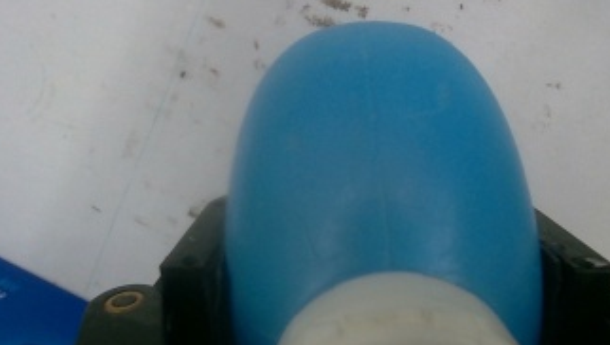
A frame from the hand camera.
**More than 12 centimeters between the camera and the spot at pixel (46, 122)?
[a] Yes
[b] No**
[a]

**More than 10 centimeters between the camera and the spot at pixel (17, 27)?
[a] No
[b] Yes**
[b]

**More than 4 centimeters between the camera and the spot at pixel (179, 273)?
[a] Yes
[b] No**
[a]

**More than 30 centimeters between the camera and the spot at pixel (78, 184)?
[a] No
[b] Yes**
[a]

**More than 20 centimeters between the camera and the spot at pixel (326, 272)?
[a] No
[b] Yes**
[a]

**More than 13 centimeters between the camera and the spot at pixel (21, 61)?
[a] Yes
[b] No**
[a]

